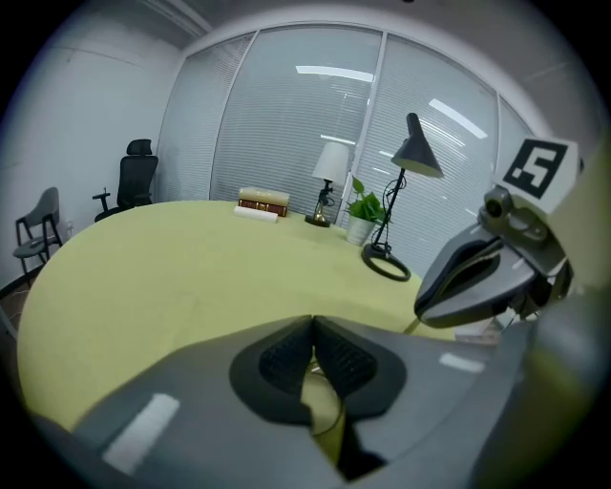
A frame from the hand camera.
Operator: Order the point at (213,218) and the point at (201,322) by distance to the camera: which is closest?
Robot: the point at (201,322)
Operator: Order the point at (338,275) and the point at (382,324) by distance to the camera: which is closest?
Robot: the point at (382,324)
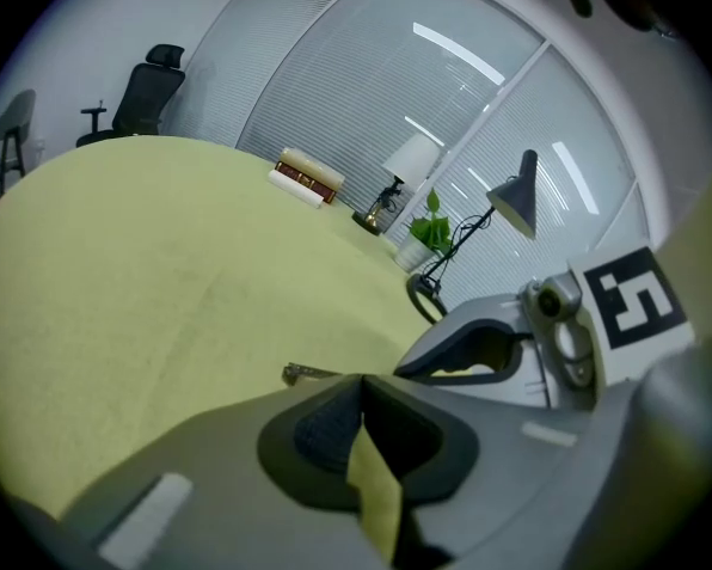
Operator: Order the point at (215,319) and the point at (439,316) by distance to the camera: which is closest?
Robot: the point at (215,319)
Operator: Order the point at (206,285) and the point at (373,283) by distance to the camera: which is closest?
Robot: the point at (206,285)
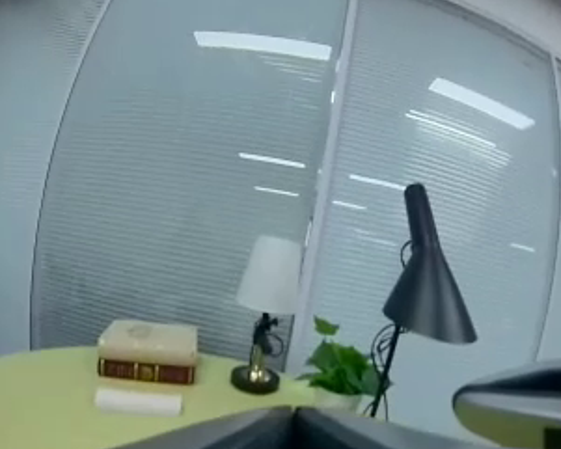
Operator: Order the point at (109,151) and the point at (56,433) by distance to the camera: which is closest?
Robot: the point at (56,433)
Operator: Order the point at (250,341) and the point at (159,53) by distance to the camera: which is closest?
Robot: the point at (250,341)
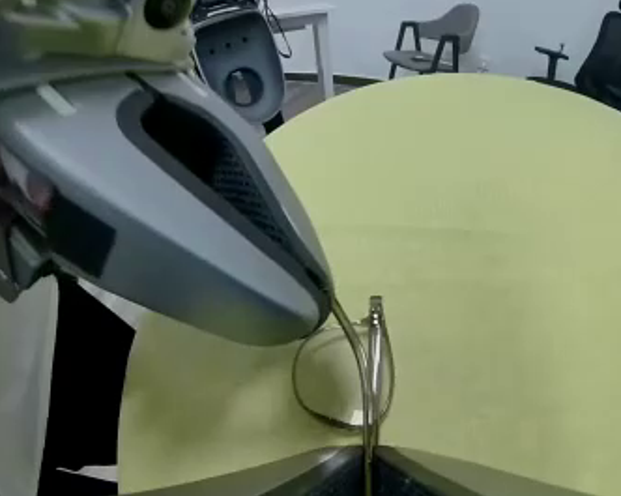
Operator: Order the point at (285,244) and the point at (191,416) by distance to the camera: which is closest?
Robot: the point at (285,244)
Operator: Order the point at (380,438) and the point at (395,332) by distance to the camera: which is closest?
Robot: the point at (380,438)
